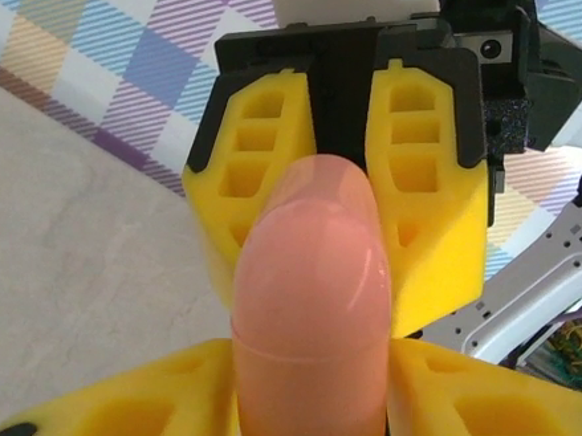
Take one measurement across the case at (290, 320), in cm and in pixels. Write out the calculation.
True size ~ 2.1 cm
Edge pixels: (231, 320), (390, 320)
Size in the image = 390 - 231 = 159 px
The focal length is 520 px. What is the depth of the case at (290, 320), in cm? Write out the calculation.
Distance from the camera = focal length * true size / size in the image = 520 * 2.1 / 159 = 6.9 cm
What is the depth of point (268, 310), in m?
0.065
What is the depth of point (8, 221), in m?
0.533
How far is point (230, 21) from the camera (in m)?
0.717
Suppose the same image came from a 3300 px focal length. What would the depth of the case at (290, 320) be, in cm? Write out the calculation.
Distance from the camera = focal length * true size / size in the image = 3300 * 2.1 / 159 = 43.6 cm
